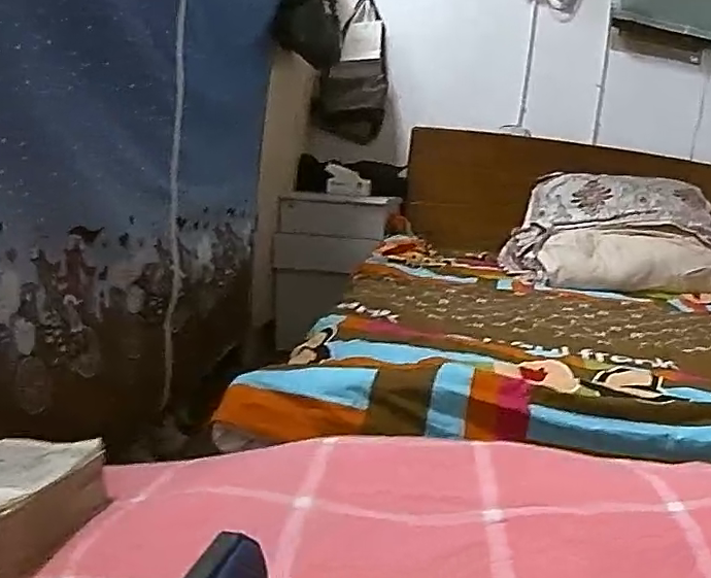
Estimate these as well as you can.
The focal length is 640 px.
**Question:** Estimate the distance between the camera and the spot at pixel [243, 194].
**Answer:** It's about 1.83 m away.

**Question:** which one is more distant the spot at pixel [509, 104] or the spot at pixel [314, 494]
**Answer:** The spot at pixel [509, 104] is more distant.

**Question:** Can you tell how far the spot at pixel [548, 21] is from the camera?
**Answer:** 2.53 m.

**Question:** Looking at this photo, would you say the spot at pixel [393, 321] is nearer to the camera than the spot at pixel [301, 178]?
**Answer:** yes

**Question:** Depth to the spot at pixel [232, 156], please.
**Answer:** Around 1.70 m.

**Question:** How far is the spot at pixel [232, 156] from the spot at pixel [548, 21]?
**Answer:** About 1.63 m.

